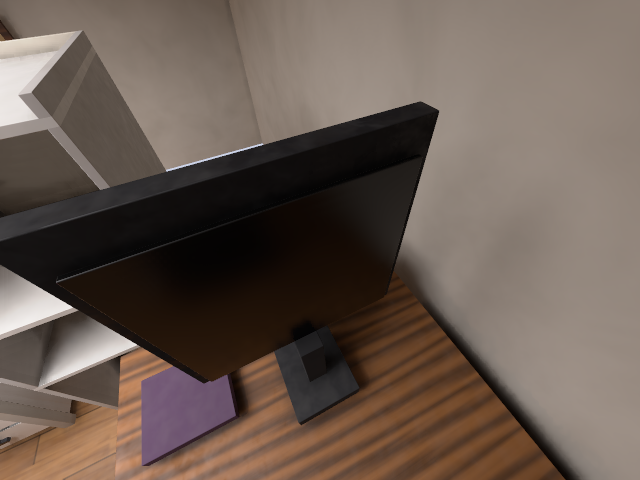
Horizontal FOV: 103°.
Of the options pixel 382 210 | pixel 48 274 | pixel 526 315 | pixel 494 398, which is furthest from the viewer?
pixel 494 398

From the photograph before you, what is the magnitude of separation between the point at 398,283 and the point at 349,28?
1.007 meters

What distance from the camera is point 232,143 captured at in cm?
329.1

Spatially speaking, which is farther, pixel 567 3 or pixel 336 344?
pixel 336 344

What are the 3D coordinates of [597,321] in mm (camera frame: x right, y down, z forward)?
(605, 178, 556)

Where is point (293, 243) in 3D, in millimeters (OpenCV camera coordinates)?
(-39, 5, 373)

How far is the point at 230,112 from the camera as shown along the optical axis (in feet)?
9.966

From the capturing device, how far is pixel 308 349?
1.990 feet

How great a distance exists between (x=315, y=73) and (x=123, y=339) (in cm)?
159.9

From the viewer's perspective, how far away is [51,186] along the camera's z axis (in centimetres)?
121.9

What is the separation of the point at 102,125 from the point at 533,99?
112.9 cm

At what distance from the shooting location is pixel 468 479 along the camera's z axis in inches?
26.61

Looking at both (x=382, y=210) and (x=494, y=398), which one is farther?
(x=494, y=398)

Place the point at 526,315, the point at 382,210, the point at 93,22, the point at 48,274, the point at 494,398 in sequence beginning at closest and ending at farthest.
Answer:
the point at 48,274 < the point at 382,210 < the point at 526,315 < the point at 494,398 < the point at 93,22

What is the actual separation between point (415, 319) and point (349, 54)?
1.068 meters

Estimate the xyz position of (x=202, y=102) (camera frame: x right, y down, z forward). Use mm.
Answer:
(-1310, -1533, 2847)

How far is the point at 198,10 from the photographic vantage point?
235.0cm

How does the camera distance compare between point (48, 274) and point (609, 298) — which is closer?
point (48, 274)

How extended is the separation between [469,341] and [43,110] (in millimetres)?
1391

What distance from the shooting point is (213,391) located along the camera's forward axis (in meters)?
0.796

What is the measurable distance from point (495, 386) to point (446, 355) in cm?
25.7

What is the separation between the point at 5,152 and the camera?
3.515 feet

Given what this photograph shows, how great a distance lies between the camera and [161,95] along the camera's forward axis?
2649 millimetres
